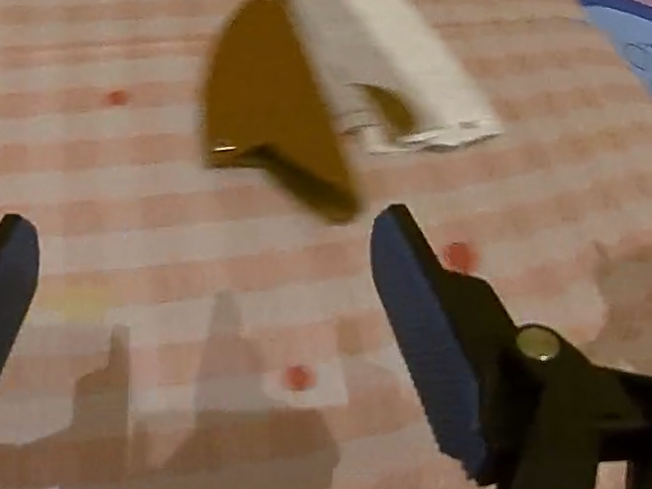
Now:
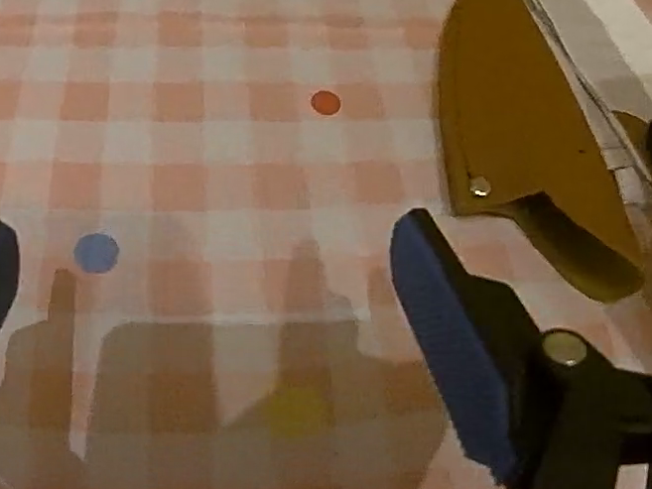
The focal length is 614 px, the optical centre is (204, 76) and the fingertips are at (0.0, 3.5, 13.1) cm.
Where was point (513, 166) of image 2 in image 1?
[250, 128]
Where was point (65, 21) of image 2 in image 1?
out of view
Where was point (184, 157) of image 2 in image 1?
[13, 140]
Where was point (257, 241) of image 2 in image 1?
[60, 191]
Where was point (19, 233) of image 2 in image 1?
out of view
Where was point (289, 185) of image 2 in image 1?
[86, 154]
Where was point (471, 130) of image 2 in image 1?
[221, 107]
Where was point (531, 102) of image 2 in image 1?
[275, 83]
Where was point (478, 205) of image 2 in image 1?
[223, 158]
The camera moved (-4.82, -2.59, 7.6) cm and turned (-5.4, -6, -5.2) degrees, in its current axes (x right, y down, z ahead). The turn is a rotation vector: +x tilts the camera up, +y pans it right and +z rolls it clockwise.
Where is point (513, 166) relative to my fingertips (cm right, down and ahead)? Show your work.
Match in image 1: (250, 128)
Lens distortion: too large to triangulate
Depth: about 16.3 cm
Right of the camera: about 9.1 cm
Down from the camera: about 2.6 cm
From the fingertips = (right, down, depth) - fingertips = (9.1, 2.6, 16.3) - (0.0, 3.5, 13.1) = (9.1, -0.9, 3.2) cm
Between the fingers? no
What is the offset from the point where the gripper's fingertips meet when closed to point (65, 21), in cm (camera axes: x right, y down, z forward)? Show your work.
Match in image 1: out of view, so can't triangulate
Depth: about 20.8 cm
Right of the camera = (x - centre x) * depth / focal length = (65 - 204) * 20.8 / 614 = -4.7 cm
Down from the camera = (y - centre y) * depth / focal length = (21 - 76) * 20.8 / 614 = -1.9 cm
From the fingertips = (right, down, depth) - fingertips = (-4.7, -1.9, 20.8) - (0.0, 3.5, 13.1) = (-4.7, -5.4, 7.7) cm
Between the fingers? no
